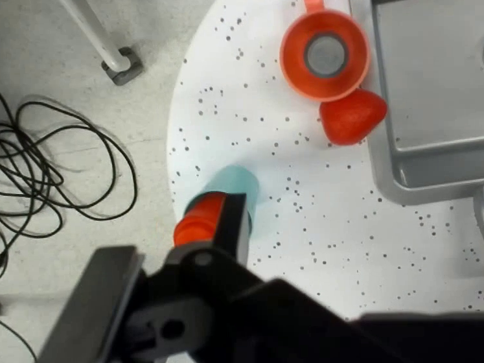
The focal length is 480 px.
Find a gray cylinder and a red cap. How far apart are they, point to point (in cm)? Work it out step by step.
Gray cylinder: at (326, 56), depth: about 29.1 cm
Red cap: at (201, 221), depth: about 29.9 cm
Offset in the image plane: about 12.9 cm
Depth offset = 29.9 - 29.1 = 0.8 cm
Total distance = sqrt(offset in the image plane^2 + depth offset^2) = sqrt(12.9^2 + 0.8^2) = 12.9 cm
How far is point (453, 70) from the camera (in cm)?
40.2
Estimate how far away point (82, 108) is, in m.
0.99
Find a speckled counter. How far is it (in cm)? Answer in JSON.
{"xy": [311, 194], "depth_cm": 38.2}
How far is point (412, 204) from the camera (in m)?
0.37
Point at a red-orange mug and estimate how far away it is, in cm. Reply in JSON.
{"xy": [297, 70], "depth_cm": 31.2}
